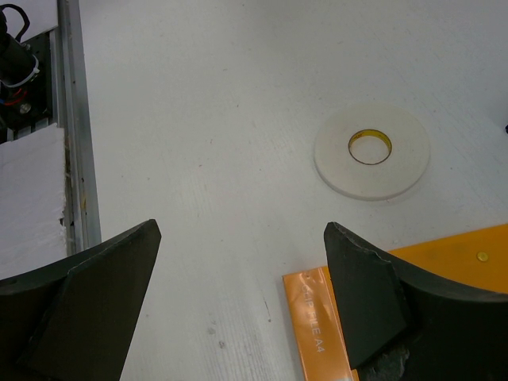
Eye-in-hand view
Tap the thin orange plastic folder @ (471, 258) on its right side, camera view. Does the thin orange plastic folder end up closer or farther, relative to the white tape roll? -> closer
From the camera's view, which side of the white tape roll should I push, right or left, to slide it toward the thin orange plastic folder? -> left
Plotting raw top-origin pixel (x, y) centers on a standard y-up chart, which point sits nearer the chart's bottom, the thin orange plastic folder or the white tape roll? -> the white tape roll
